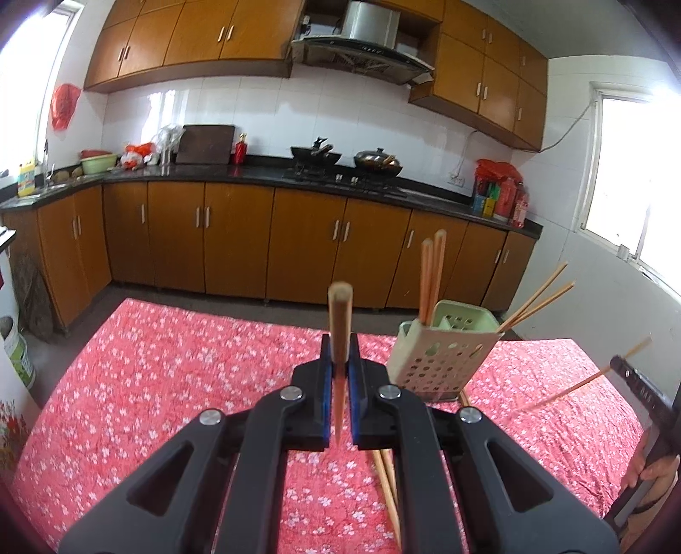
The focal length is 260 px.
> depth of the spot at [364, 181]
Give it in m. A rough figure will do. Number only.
1.5
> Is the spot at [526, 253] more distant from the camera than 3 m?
No.
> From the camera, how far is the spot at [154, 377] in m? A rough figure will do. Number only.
0.3
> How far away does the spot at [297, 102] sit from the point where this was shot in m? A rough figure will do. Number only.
1.5
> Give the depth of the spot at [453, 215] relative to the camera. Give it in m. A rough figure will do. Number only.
1.4
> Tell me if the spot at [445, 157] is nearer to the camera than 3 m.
Yes.
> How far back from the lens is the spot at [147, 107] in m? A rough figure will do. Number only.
1.3
